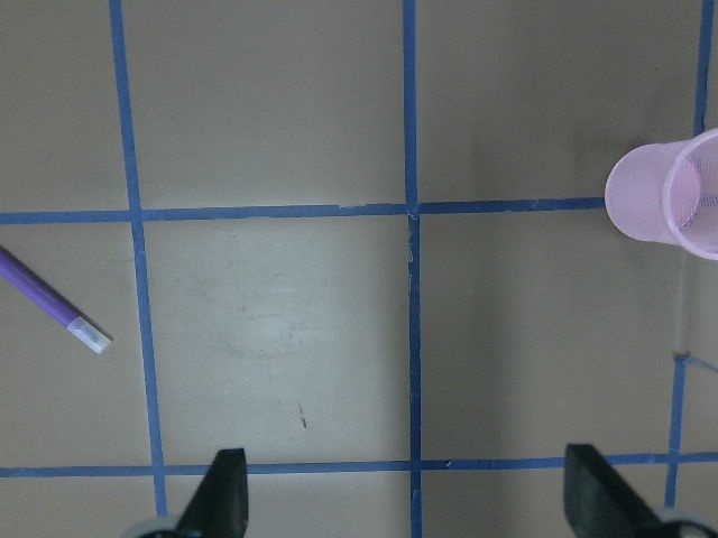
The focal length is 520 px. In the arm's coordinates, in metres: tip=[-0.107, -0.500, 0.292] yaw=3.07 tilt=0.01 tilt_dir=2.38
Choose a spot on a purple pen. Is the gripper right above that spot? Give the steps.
Purple pen: pixel (51, 300)
Where the gripper would land: (376, 295)
Error right in the image ~ -0.287 m
Error up in the image ~ 0.002 m
Image right, in the arm's axes = (cos(yaw), sin(yaw)) = (cos(3.07), sin(3.07)) = (-0.997, 0.072)
Image up, in the arm's axes = (-sin(yaw), cos(yaw)) = (-0.072, -0.997)
Move = error right * image right + error up * image up = -0.287 * (-0.997, 0.072) + 0.002 * (-0.072, -0.997) = (0.286, -0.023) m
Goal = tip + move = (-0.107, -0.500) + (0.286, -0.023) = (0.179, -0.523) m
Length of the move = sqrt(0.286**2 + (-0.023)**2) = 0.287 m
Lined up (within 0.02 m)? 0.287 >= 0.02, so no
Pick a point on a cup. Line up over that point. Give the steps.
Cup: pixel (666, 189)
Where the gripper would land: (376, 295)
Error right in the image ~ 0.192 m
Error up in the image ~ 0.084 m
Image right, in the arm's axes = (cos(yaw), sin(yaw)) = (cos(3.07), sin(3.07)) = (-0.997, 0.072)
Image up, in the arm's axes = (-sin(yaw), cos(yaw)) = (-0.072, -0.997)
Move = error right * image right + error up * image up = 0.192 * (-0.997, 0.072) + 0.084 * (-0.072, -0.997) = (-0.197, -0.070) m
Goal = tip + move = (-0.107, -0.500) + (-0.197, -0.070) = (-0.304, -0.570) m
Length of the move = sqrt((-0.197)**2 + (-0.070)**2) = 0.209 m
Lined up already (within 0.02 m)? 0.209 >= 0.02, so no
